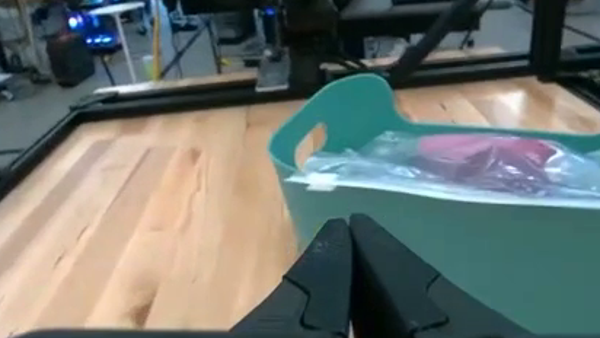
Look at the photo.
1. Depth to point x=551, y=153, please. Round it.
31 cm
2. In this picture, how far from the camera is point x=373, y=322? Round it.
8 cm
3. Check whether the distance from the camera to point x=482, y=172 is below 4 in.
No
